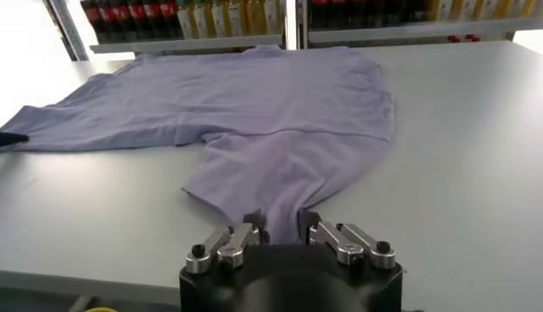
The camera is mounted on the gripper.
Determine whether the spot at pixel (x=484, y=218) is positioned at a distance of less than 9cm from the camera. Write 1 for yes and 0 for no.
0

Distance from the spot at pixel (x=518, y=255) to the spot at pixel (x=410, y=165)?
0.099m.

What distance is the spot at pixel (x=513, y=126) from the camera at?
0.289m.

